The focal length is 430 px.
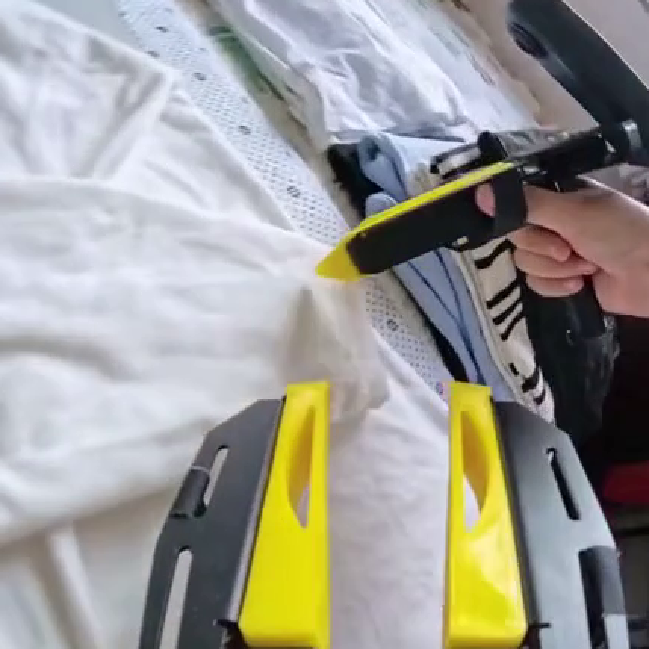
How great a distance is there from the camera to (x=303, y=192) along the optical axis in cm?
39.1

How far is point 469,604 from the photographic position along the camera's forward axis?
0.187 feet

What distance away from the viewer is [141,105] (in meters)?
0.303

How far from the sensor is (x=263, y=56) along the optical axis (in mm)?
430

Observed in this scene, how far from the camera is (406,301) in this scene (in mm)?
405

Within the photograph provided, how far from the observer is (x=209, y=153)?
326mm

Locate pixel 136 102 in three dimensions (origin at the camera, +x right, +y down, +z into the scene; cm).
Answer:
(-15.2, -17.7, 30.2)

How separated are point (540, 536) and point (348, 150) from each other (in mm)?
434

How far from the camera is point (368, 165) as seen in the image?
1.399ft

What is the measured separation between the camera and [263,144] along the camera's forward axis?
1.264 feet

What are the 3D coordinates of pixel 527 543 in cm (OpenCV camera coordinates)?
(3.7, 4.0, 6.5)

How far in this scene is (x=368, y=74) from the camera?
0.493m

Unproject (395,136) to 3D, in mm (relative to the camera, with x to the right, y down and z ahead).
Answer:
(71, -203, 434)
